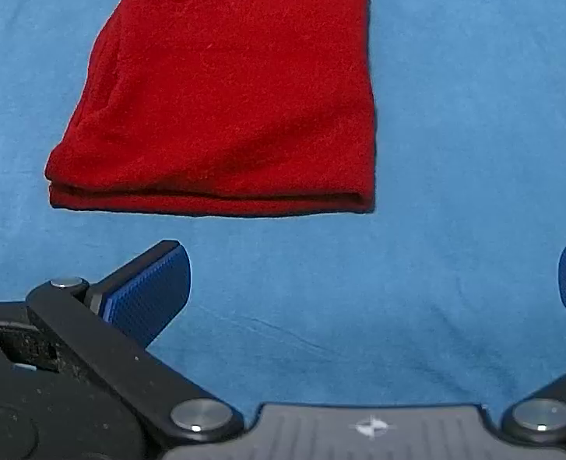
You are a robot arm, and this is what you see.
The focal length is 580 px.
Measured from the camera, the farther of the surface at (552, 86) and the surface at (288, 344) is the surface at (552, 86).
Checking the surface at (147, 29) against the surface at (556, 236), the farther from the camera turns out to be the surface at (147, 29).
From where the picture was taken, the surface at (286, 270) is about 36.2 centimeters away.
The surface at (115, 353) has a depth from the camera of 7.9 centimeters.
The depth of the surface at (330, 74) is 44.5 centimeters.
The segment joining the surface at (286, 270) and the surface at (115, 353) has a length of 28.5 centimeters.
